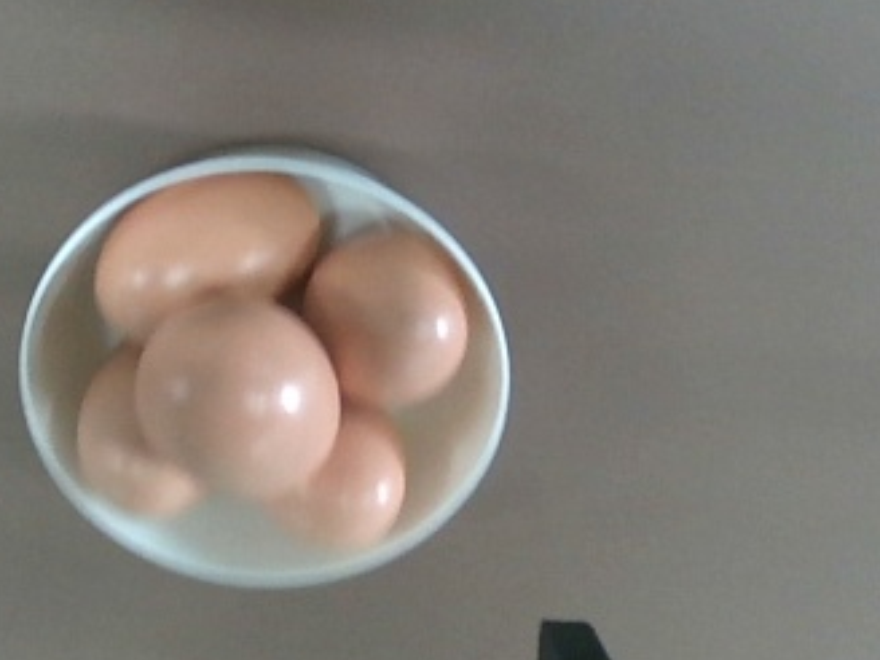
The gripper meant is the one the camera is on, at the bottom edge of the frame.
(1) How far are you from the bowl at (256, 562)? Measure from the fingertips.
Solution: About 4.6in from the bowl at (256, 562).
(2) How far left or right, up or down, and forward or back must the fingertips move to reach the top egg at (237, 393)?
Solution: Move the gripper 0.2in left, 1.0in up and 2.6in forward.
